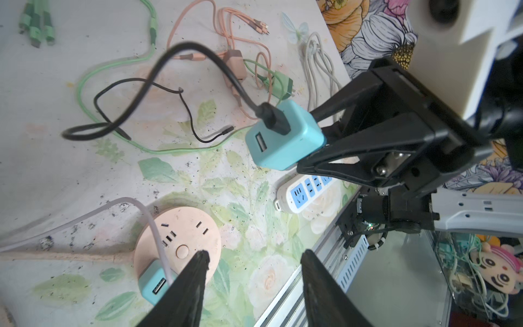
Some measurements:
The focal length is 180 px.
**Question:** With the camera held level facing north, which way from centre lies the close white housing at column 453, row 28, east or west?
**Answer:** east

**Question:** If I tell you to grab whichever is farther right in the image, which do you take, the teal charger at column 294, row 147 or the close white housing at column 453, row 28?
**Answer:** the close white housing

